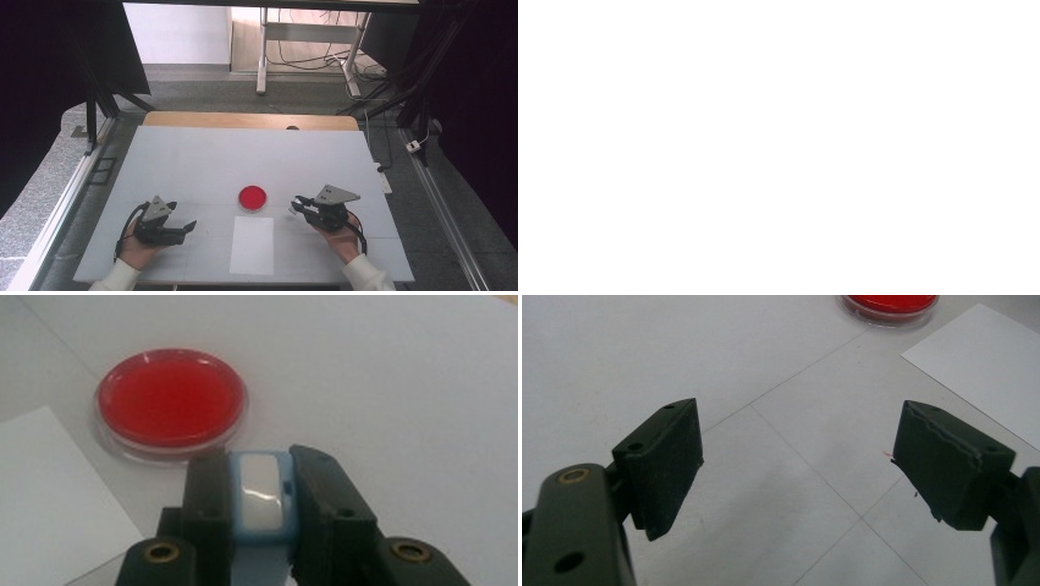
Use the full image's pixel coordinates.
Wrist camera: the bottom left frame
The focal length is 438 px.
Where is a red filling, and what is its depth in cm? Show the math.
Position in the image: (169, 402)
Endpoints: (97, 398), (244, 398)
Size in pixels = 244 − 97 = 147 px
Actual size ≈ 7.5 cm
Distance = focal length × actual size ÷ size in pixels = 438 × 7.5 ÷ 147 = 22.3 cm
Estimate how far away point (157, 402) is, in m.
0.225
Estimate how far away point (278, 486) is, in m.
0.092
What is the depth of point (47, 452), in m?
0.217
